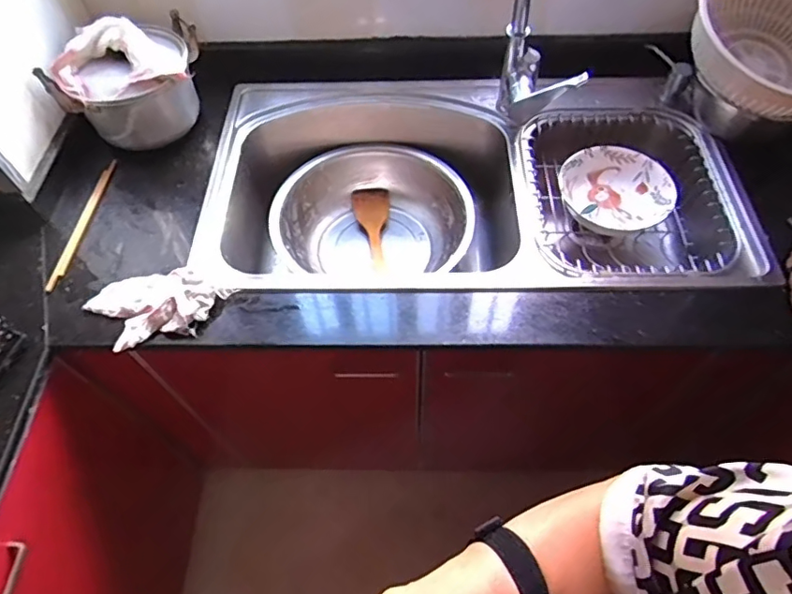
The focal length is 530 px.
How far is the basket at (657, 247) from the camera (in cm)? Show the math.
Opposite edges: (531, 192), (718, 192)
Real size ≈ 31.0 cm
Apparent size = 718 - 531 = 187 px
Depth = focal length × real size / apparent size = 530 × 31.0 / 187 = 87.9 cm
